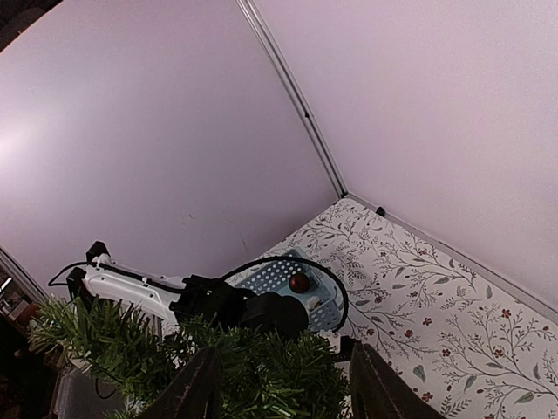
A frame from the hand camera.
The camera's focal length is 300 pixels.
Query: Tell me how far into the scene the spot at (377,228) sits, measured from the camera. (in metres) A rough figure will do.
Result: Looks like 0.73 m.
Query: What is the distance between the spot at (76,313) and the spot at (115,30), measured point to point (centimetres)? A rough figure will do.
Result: Approximately 75 cm.
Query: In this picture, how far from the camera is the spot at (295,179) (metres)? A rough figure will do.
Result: Looks like 0.92 m.
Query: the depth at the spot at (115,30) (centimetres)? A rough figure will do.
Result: 59 cm or so.
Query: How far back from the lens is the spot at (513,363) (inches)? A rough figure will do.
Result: About 12 in.
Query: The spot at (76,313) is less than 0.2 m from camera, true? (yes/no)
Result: Yes
